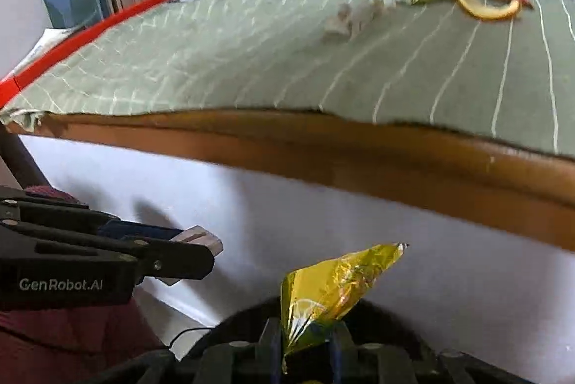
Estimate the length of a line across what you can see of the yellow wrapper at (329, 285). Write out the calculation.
Real size ≈ 2.3 cm
Opposite edges: (309, 267), (352, 306)
Size in the image = √((352 − 309)² + (306 − 267)²) = 58 px
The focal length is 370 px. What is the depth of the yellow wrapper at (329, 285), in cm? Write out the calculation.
Distance = focal length × real size / size in the image = 370 × 2.3 / 58 = 14.7 cm
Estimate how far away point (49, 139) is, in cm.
53.5
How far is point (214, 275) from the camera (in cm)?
55.5
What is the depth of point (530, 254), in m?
0.223
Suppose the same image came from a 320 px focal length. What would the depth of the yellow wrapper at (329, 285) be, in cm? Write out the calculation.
Distance = focal length × real size / size in the image = 320 × 2.3 / 58 = 12.7 cm
